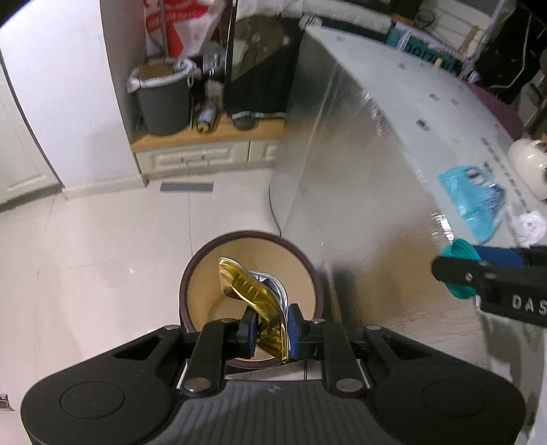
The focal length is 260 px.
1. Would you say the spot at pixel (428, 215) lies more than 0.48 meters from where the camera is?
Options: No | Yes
No
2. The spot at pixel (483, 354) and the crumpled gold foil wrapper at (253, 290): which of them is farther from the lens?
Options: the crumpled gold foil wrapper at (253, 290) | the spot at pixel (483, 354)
the spot at pixel (483, 354)
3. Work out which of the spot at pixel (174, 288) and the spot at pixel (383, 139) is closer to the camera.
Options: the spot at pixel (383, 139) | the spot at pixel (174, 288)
the spot at pixel (383, 139)
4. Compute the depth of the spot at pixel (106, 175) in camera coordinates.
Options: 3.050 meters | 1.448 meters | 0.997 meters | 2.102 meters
0.997 meters
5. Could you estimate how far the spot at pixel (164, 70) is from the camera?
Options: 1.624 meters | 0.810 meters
0.810 meters
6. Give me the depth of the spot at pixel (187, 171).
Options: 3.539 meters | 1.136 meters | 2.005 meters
1.136 meters
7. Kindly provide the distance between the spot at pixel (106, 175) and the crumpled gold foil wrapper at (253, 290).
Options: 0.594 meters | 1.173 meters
1.173 meters
